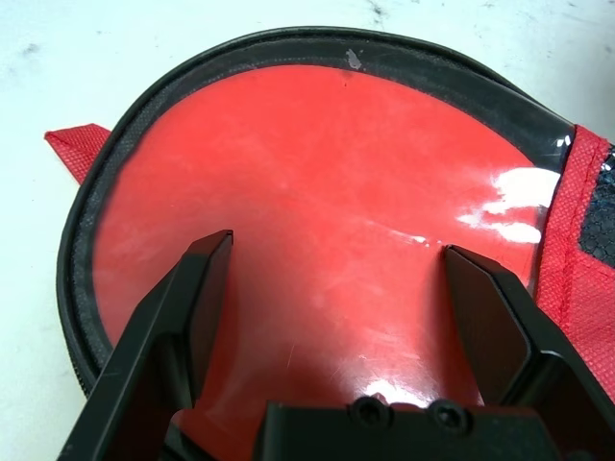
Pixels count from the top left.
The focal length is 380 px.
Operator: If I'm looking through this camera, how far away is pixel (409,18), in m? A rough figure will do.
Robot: It's roughly 0.19 m from the lens.
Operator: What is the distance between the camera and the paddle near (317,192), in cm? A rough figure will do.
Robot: Looks like 13 cm.
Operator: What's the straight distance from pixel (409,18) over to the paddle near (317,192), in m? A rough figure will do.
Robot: ~0.12 m
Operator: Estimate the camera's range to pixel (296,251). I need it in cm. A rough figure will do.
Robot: It's roughly 12 cm from the lens.
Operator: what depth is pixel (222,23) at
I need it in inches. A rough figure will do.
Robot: It's roughly 7 in from the lens.
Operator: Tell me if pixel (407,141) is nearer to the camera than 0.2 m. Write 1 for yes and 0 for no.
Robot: 1
